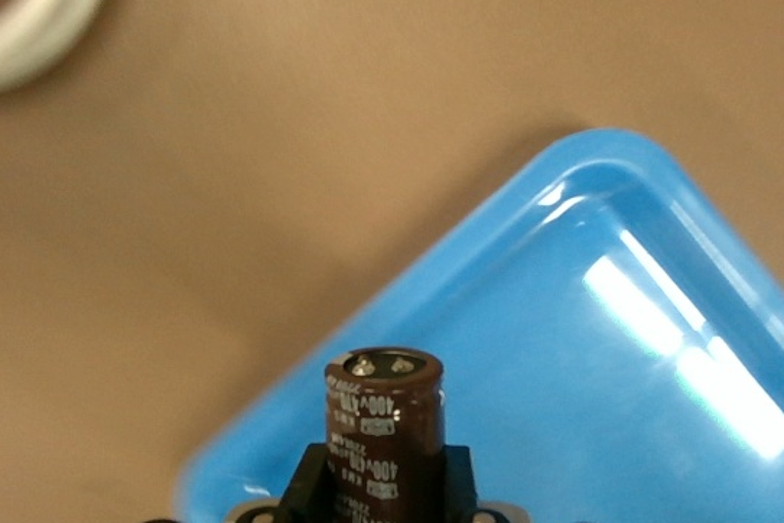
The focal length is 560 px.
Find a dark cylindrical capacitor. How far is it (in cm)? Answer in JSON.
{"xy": [383, 390], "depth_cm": 12.7}
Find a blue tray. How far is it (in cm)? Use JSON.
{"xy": [643, 390], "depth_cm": 25.8}
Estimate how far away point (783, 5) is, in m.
0.235
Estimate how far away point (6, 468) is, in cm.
27.9
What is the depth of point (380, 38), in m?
0.243
